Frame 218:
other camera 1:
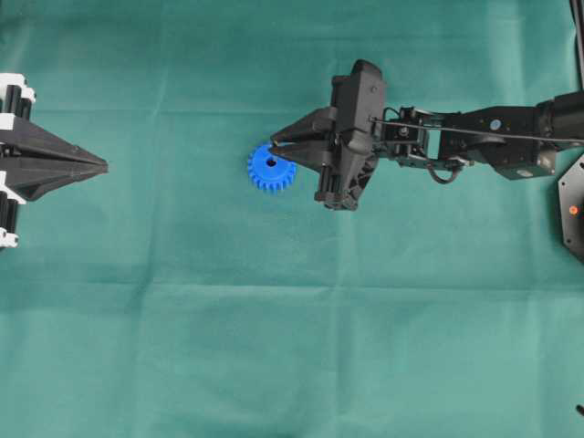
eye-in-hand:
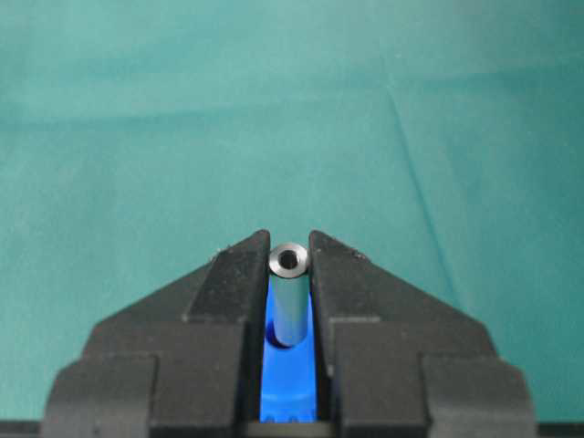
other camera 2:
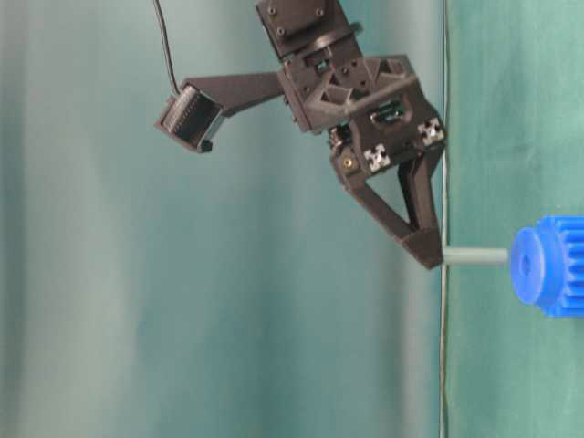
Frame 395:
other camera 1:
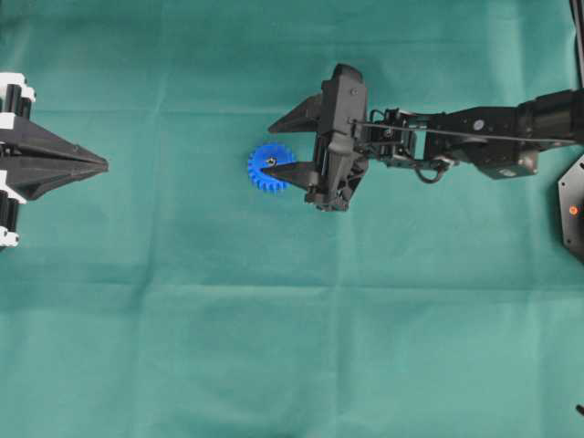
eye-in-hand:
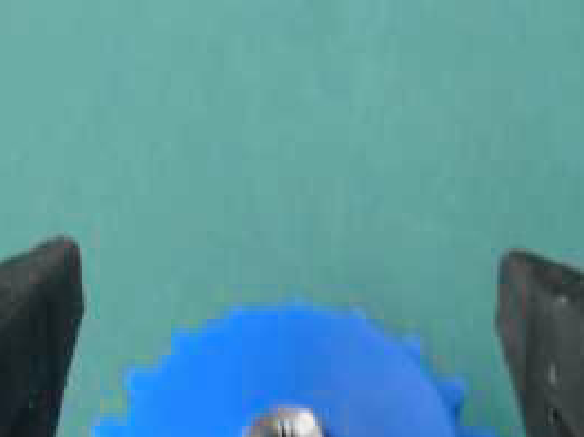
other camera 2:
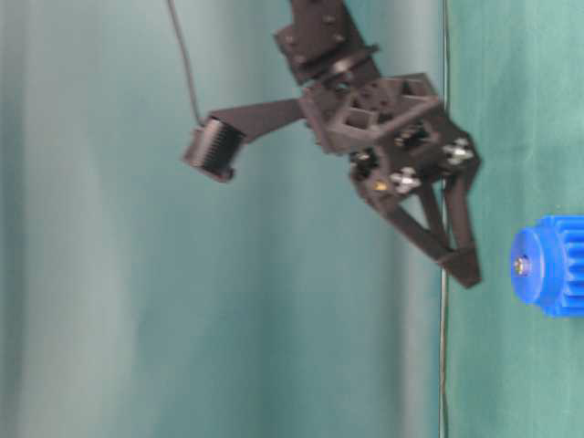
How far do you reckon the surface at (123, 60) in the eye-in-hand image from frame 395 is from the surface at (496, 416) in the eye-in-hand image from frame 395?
~10 centimeters

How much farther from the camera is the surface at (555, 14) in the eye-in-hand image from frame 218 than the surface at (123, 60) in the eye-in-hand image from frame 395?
9 centimeters

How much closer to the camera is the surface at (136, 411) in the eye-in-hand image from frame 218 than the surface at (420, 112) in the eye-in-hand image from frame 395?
20 centimeters

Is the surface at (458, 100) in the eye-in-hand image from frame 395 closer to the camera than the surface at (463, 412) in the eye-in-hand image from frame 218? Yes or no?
No

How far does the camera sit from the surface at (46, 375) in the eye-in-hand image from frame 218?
~25 centimeters

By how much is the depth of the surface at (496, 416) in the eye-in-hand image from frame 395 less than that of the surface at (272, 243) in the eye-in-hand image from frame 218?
4 centimeters

